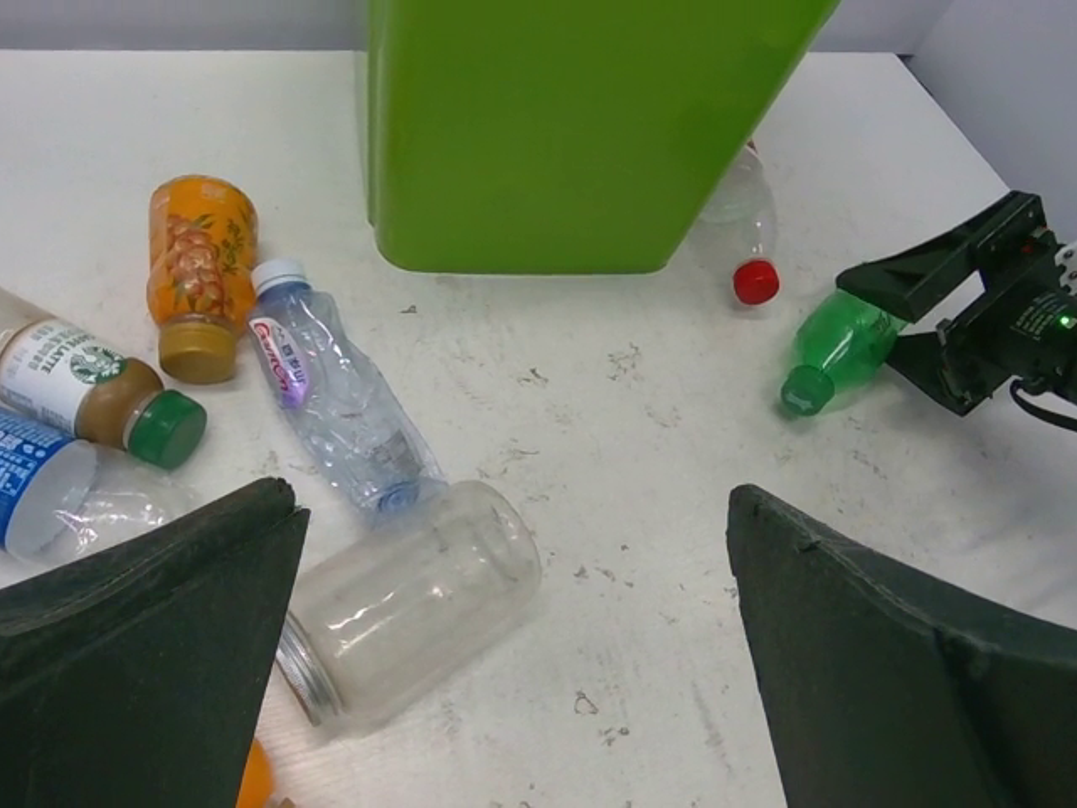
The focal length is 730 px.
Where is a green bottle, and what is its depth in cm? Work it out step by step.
Location: (848, 332)
Edges: (797, 335), (867, 381)
Span in pixels = sqrt((867 - 797)^2 + (381 - 335)^2) = 84 px
True span: about 5.8 cm
Distance from the camera = focal length * true span / span in pixels = 730 * 5.8 / 84 = 50.4 cm
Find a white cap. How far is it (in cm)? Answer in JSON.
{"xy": [278, 270], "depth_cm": 43.3}
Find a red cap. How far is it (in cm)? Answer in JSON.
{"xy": [754, 278], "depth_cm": 52.8}
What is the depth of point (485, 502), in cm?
36.8
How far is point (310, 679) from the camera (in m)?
0.309
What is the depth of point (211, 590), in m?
0.108
